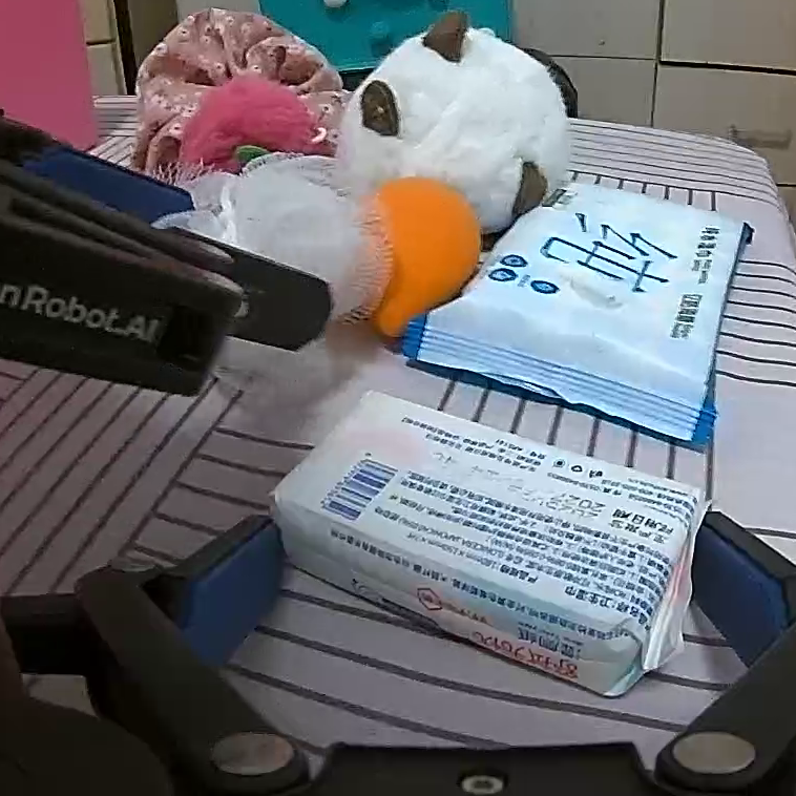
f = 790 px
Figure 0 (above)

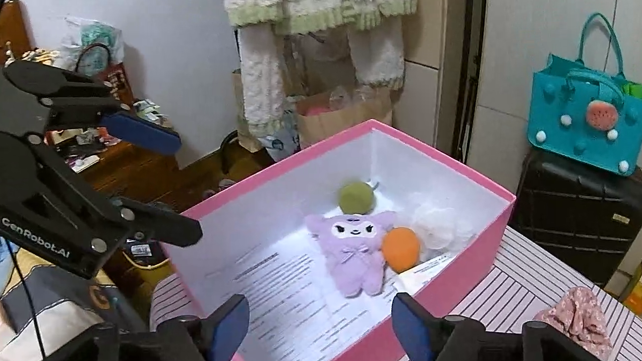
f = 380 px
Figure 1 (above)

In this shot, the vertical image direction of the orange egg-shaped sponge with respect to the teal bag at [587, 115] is down.
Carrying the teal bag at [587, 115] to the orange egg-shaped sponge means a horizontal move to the left in the frame.
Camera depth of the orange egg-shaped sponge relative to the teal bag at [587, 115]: closer.
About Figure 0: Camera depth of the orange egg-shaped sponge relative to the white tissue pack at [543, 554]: farther.
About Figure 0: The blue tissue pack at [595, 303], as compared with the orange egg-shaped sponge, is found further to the right in the image.
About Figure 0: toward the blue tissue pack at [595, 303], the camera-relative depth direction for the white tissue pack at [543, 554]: farther
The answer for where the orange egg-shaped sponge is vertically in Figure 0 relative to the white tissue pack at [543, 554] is up.
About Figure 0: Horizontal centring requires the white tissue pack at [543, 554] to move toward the left.
